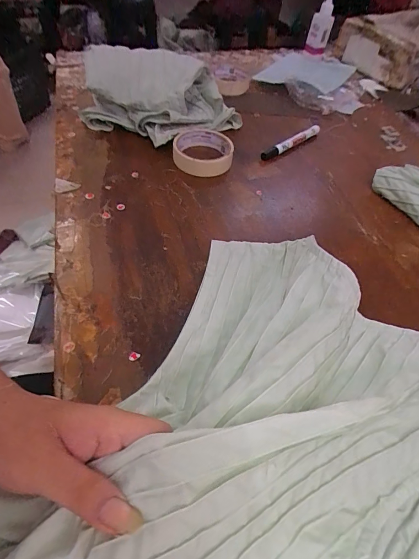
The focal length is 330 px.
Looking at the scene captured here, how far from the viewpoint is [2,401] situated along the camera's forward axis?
0.207 metres

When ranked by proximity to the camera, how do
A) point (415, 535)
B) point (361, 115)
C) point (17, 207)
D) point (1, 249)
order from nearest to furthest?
point (415, 535), point (361, 115), point (1, 249), point (17, 207)

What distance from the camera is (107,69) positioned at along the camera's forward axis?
1.648 ft

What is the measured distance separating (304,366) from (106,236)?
0.268 m

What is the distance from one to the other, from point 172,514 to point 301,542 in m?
0.095

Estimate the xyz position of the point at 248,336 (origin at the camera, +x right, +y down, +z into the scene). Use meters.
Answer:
(0.034, 0.049, 0.283)

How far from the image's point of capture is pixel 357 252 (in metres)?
0.417

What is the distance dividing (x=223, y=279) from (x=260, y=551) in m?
0.226

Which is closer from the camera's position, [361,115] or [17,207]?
[361,115]

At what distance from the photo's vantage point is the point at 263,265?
0.363m

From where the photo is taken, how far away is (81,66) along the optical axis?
652 millimetres

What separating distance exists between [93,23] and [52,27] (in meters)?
0.483

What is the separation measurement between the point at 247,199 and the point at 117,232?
7.41 inches

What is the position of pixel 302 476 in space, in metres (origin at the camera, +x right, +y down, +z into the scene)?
(0.061, 0.128, 0.214)

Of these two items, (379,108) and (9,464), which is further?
(379,108)

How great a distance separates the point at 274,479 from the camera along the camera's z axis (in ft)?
0.661

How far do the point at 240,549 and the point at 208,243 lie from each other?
11.25 inches

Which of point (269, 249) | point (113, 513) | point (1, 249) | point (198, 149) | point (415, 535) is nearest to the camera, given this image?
point (113, 513)

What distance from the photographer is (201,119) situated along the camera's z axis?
0.526m

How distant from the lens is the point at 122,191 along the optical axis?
1.446 feet

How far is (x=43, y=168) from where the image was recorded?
1680 millimetres

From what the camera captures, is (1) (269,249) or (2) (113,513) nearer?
(2) (113,513)

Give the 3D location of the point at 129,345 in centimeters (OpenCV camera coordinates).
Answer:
(-7.5, 6.1, 30.5)
